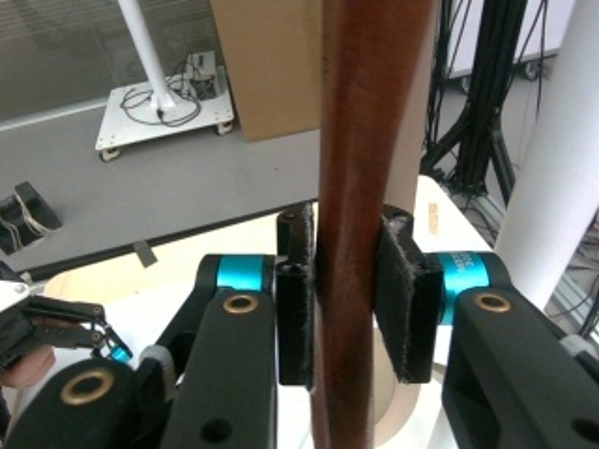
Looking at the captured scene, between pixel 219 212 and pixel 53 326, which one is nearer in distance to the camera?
pixel 53 326

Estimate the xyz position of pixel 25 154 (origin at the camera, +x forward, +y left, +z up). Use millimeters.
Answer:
(2094, 1421, 364)

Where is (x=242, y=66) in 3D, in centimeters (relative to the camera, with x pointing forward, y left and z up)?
(168.7, 23.7, 65.8)

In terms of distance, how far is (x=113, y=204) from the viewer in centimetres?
169.4

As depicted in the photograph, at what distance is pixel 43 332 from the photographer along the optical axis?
31.8 centimetres

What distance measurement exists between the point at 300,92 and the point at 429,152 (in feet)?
2.337

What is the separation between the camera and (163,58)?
2.238 metres

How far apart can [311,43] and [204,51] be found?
2.813 ft

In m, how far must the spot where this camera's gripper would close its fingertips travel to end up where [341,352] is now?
0.029

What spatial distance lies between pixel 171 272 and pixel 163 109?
1.706 meters

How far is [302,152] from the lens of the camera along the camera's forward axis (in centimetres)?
179.4

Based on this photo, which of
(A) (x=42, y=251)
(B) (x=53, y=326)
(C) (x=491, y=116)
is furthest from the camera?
(A) (x=42, y=251)

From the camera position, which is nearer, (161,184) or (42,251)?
(42,251)

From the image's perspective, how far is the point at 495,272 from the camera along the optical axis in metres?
0.080

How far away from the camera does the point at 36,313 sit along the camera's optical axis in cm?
31.8

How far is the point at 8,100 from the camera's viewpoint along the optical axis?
227.1 cm

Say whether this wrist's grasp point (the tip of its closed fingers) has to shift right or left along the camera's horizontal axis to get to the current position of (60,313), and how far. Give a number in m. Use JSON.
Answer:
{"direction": "left", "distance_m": 0.203}

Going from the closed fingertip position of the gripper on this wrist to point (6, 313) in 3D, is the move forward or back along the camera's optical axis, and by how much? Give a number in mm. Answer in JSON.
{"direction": "forward", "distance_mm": 187}

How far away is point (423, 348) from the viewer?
8.0cm

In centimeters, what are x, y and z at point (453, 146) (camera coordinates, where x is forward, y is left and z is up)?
(143.4, -54.6, 27.5)

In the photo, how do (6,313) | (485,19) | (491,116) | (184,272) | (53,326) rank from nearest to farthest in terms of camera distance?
(6,313), (53,326), (184,272), (485,19), (491,116)

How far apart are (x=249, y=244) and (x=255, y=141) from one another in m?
1.395

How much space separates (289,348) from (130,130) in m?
2.117

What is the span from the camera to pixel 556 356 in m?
0.055

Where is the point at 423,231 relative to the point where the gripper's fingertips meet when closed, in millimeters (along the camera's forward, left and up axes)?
(437, -159, -3)

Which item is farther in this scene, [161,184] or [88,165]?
[88,165]

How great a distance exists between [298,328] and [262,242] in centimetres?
50.4
